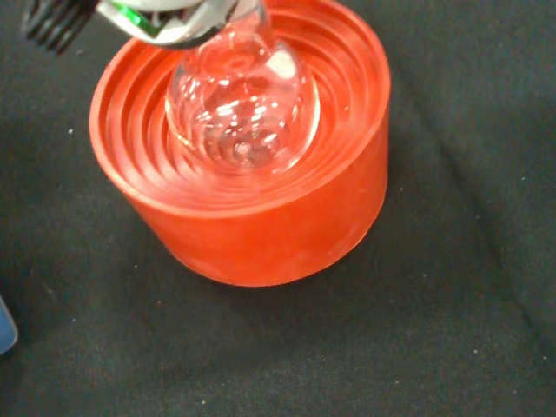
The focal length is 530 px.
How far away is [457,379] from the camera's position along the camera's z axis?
16.4 centimetres

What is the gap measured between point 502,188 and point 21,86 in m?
0.213

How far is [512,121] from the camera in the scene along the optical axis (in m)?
0.207

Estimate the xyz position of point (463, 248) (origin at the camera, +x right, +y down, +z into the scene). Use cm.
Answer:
(6.3, 1.3, 18.4)

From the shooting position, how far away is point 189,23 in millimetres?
136

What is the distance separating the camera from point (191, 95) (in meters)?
0.166

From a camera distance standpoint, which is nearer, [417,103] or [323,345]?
[323,345]

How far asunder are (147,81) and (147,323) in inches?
3.27

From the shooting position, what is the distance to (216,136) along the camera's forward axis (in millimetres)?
165

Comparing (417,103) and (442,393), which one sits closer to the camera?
(442,393)

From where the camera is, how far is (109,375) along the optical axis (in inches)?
6.99

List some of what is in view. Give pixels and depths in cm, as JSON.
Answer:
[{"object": "flask", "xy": [244, 108], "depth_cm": 16.4}, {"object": "stand", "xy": [261, 226], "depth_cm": 15.0}]

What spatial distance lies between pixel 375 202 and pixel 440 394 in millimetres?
64

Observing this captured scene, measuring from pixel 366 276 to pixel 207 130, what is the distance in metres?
0.073

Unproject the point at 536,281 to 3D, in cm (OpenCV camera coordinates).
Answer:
(8.4, 2.4, 17.6)

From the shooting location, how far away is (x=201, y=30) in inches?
5.49

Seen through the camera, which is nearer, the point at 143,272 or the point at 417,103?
the point at 143,272

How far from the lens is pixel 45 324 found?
0.189m
